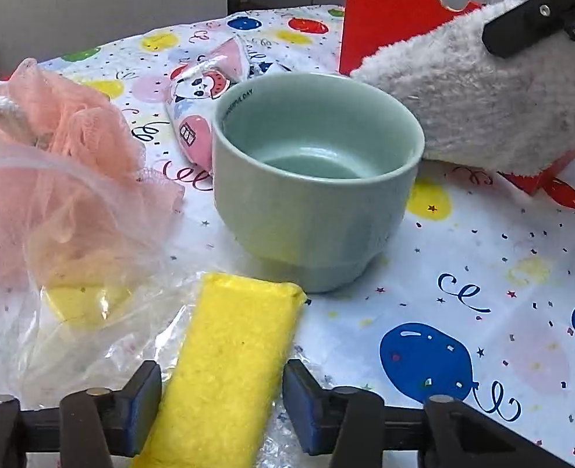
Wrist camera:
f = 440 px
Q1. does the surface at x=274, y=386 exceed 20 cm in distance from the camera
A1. nope

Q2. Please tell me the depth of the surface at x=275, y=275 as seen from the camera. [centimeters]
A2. 19.1

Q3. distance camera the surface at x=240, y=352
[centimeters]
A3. 14.0

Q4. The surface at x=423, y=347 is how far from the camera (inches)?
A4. 7.3

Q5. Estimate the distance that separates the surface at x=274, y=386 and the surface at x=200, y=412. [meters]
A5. 0.026

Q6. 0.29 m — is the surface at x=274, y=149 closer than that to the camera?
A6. yep

